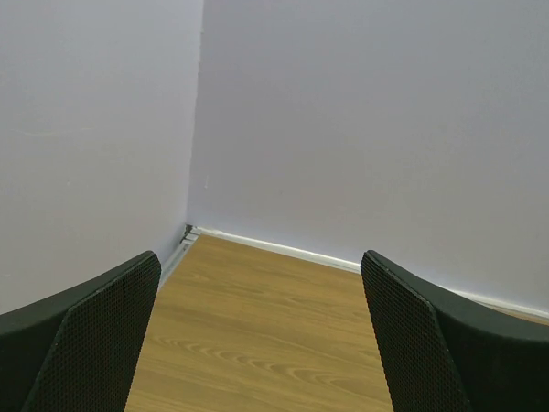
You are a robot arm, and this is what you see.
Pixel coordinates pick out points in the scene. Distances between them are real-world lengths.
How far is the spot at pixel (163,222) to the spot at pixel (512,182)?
70.6 cm
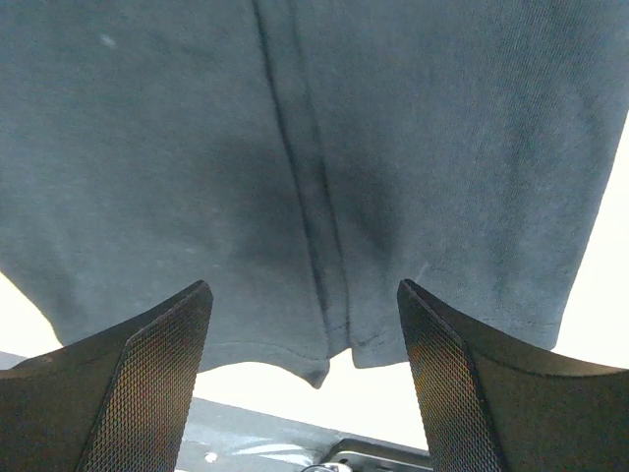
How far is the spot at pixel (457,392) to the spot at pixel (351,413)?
19.5 cm
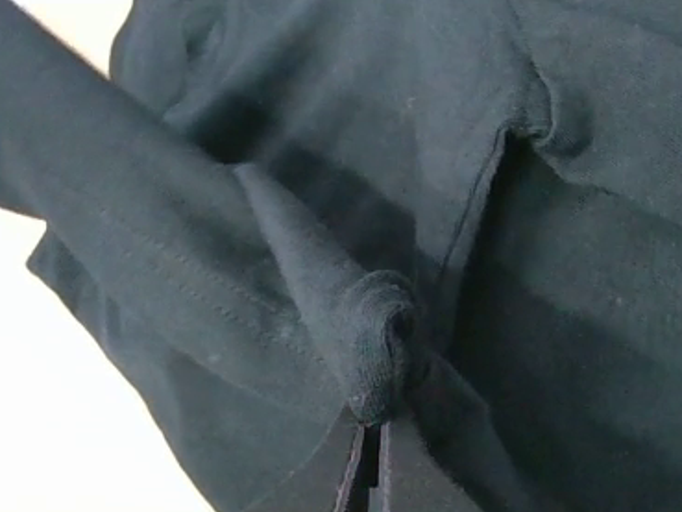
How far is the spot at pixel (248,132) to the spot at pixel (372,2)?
6.4 cm
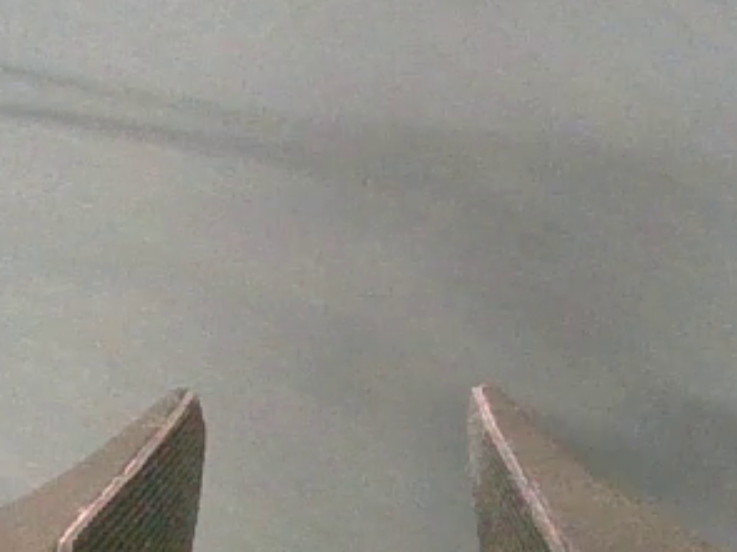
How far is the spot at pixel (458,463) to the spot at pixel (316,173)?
7.0 cm
